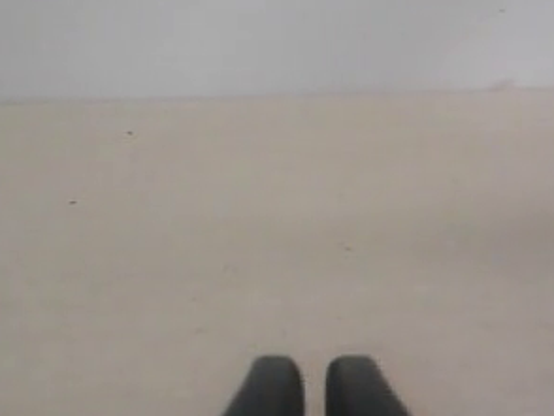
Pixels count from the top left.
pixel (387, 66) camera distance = 69.6 cm
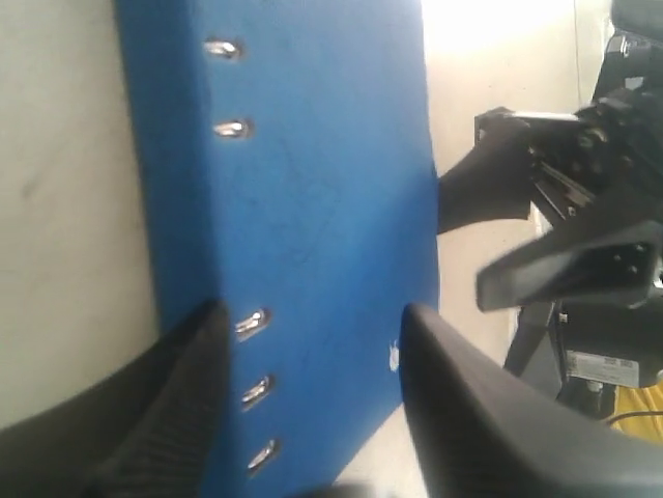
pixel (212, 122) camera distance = 12.2 cm
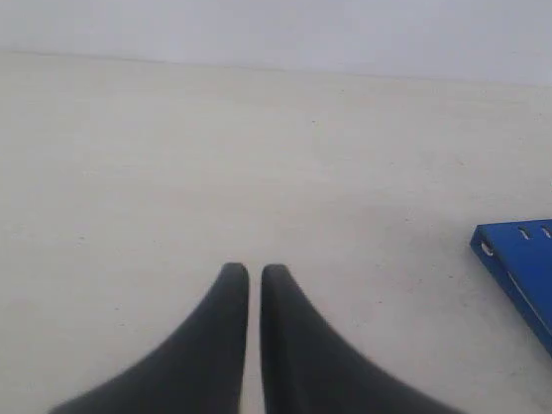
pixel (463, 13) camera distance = 60.3 cm
